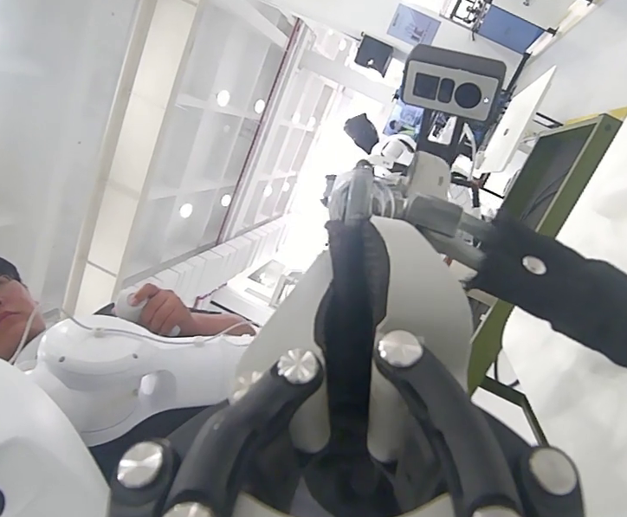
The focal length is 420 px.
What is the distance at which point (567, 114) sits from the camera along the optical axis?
326.7cm

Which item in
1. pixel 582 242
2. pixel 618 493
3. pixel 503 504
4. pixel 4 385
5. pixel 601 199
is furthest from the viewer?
pixel 582 242

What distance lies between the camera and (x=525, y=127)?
225.3 cm

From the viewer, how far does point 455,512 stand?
0.059m

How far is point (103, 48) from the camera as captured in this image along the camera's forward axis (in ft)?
15.173

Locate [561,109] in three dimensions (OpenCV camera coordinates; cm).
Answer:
(218.7, -131.6, 346.0)

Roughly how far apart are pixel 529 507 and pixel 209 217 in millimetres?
7127

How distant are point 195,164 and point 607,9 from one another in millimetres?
5217

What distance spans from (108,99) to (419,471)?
18.827 feet

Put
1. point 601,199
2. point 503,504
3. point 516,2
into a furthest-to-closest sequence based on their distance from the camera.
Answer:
1. point 516,2
2. point 601,199
3. point 503,504

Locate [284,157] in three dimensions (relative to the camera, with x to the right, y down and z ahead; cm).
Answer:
(-46.5, -165.0, 686.0)

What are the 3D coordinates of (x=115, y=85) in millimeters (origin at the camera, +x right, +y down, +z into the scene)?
(-2301, -2014, 4947)

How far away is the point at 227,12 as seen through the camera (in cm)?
547.1

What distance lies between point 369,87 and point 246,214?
9.221 ft

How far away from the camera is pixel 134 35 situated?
478.6 cm

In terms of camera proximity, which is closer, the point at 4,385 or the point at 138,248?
the point at 4,385

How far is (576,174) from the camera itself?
0.642 m

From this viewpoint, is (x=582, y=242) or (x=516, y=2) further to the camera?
(x=516, y=2)

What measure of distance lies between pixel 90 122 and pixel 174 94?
0.994 metres

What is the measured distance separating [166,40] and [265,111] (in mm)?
2052

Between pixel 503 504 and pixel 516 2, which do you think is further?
pixel 516 2

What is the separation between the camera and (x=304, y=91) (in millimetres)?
6660

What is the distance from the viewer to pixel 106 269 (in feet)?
18.097
